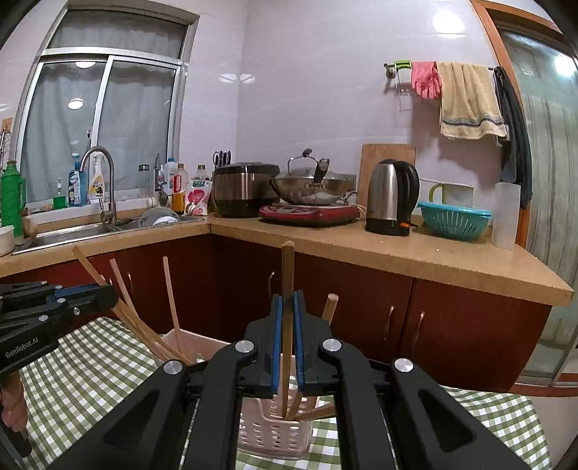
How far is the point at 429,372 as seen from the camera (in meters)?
0.41

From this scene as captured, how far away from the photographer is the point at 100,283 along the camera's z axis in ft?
0.43

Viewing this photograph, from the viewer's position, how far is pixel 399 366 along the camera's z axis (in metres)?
0.07

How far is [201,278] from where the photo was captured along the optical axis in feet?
2.80

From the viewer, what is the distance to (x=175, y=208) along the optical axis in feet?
3.58

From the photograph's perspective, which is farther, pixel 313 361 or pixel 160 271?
pixel 160 271

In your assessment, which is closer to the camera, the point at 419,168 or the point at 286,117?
the point at 419,168

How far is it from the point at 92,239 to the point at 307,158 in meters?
0.76

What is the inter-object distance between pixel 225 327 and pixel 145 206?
0.78 m

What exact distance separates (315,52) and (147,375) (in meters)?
1.59

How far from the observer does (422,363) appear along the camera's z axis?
0.43m

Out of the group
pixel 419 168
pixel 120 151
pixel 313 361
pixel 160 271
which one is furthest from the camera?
pixel 120 151

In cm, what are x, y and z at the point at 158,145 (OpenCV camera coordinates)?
(-87.2, -61.1, 129.2)

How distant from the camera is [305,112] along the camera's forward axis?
46.06 inches

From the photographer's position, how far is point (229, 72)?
1388 mm

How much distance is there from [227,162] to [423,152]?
963 millimetres

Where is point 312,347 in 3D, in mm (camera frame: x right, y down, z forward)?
(9, 42, 79)

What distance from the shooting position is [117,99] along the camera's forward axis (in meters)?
0.99

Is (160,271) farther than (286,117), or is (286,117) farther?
(286,117)

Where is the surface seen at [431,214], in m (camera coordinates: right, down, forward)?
(0.461, -0.070, 0.650)

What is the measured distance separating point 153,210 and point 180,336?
0.78m

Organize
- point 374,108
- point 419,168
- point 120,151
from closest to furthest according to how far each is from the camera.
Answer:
1. point 419,168
2. point 374,108
3. point 120,151

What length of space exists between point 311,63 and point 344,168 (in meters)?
0.70
